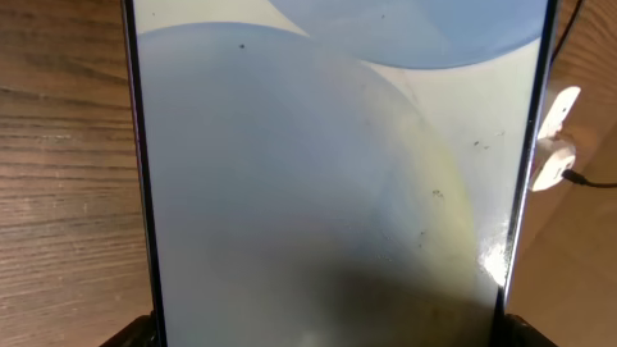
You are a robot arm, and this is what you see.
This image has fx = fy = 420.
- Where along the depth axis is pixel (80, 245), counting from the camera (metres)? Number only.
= 0.200
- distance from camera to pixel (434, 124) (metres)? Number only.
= 0.077
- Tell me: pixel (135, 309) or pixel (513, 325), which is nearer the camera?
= pixel (513, 325)
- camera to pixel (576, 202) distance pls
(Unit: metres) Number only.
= 0.777
